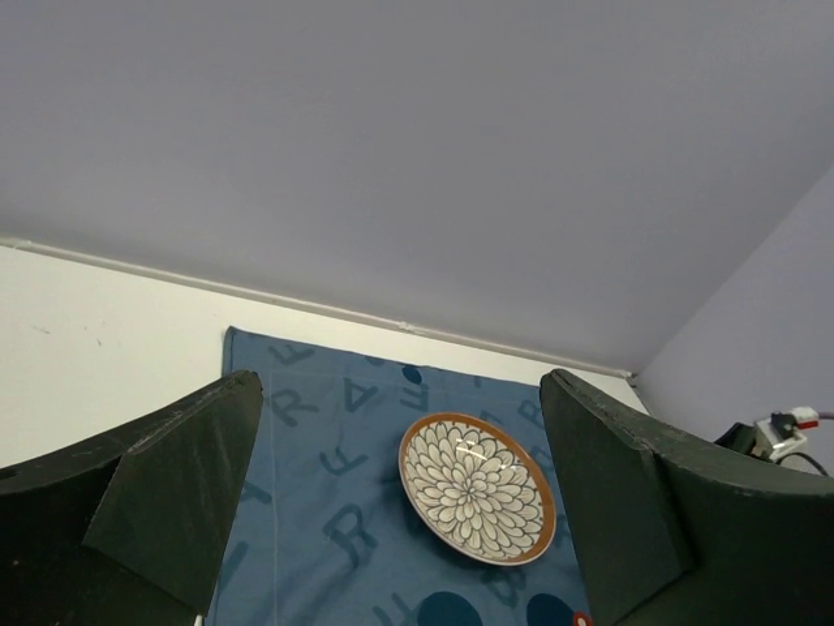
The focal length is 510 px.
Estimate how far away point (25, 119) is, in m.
0.553
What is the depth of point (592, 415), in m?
0.107
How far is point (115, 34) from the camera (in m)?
0.520
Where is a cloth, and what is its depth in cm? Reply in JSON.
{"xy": [331, 547], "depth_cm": 48.7}
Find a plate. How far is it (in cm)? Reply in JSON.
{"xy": [473, 483], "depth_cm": 62.3}
